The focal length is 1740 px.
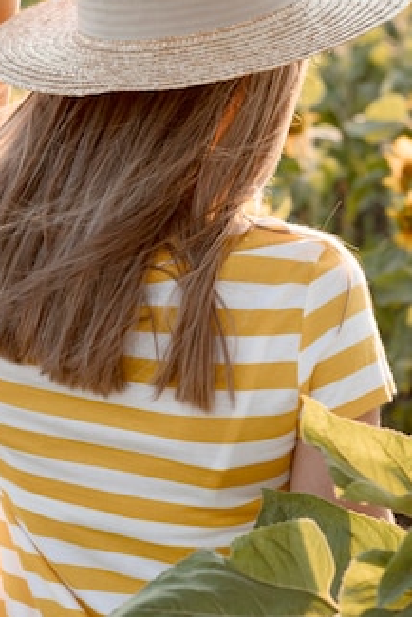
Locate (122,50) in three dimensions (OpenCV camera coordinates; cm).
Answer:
(-6, -20, 134)

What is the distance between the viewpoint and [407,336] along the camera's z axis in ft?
9.58

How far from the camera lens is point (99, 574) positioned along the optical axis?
1.34 meters

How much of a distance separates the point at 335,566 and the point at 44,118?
55 centimetres

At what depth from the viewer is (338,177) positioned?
13.3 feet

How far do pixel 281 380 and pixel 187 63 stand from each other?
25 centimetres

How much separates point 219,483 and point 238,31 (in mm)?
346

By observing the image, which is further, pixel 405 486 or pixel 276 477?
pixel 276 477

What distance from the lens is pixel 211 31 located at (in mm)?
1337

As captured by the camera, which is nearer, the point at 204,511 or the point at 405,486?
the point at 405,486

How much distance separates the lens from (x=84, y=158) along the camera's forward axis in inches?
52.1

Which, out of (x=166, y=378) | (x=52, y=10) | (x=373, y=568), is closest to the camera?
(x=373, y=568)

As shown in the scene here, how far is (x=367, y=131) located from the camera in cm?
352

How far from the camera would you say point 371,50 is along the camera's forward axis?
488cm

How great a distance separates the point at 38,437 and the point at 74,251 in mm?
158

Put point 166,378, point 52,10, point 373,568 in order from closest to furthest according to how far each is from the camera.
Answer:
point 373,568, point 166,378, point 52,10

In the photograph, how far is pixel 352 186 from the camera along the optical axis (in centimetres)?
387

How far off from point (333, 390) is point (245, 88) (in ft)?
0.84

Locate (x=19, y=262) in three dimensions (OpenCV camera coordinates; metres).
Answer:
(-0.14, -0.03, 1.31)

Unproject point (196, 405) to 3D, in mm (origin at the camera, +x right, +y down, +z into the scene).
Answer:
(-7, 70, 1247)

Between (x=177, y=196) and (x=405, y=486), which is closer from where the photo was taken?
(x=405, y=486)

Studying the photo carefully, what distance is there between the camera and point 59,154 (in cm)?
134

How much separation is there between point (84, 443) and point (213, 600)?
45 centimetres
